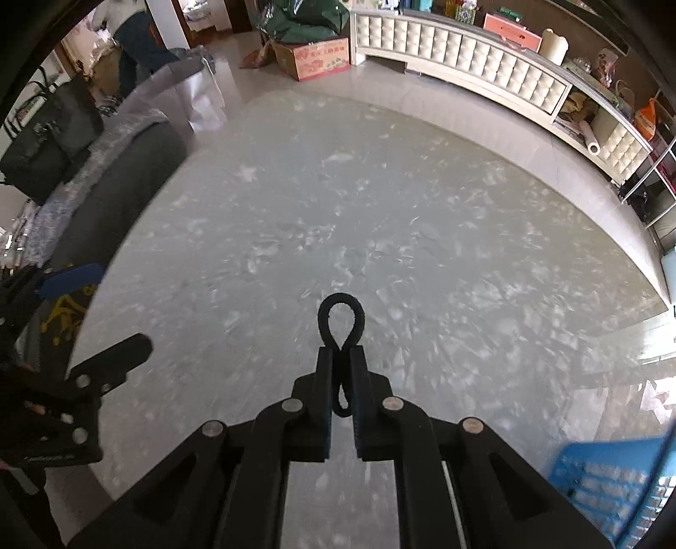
<question>Estimate the camera's range to point (279,221). (Unit: inches) Format: JSON</question>
<answer>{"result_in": 8.0}</answer>
<question>What's the distance from my viewpoint to point (350,501), in inches? Format: JSON</question>
<answer>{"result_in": 5.2}</answer>
<question>For this image, determine the depth of point (378,70). (Unit: inches) Format: JSON</question>
<answer>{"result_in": 39.4}</answer>
<question>Is point (472,284) at less than 2.8 inches from the camera? Format: JSON</question>
<answer>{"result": false}</answer>
<question>Range to point (271,341), in inches? Format: JSON</question>
<answer>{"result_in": 6.8}</answer>
<question>which one closer to camera, point (198,368) or point (374,87)? Format: JSON</question>
<answer>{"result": "point (198,368)"}</answer>
<question>Roughly how far is point (271,341) from point (374,87) in the actual scene, in inches? Format: JSON</question>
<answer>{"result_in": 49.3}</answer>
